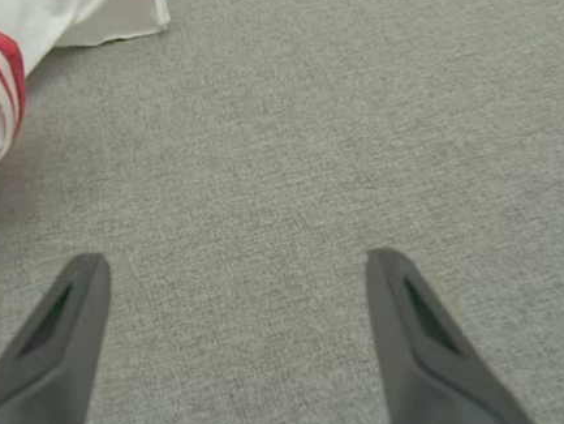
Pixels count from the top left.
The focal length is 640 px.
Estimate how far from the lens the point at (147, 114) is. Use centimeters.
24.8
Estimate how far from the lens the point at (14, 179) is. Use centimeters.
22.4
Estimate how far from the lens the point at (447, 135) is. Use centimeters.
23.2
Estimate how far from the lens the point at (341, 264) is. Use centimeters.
19.5
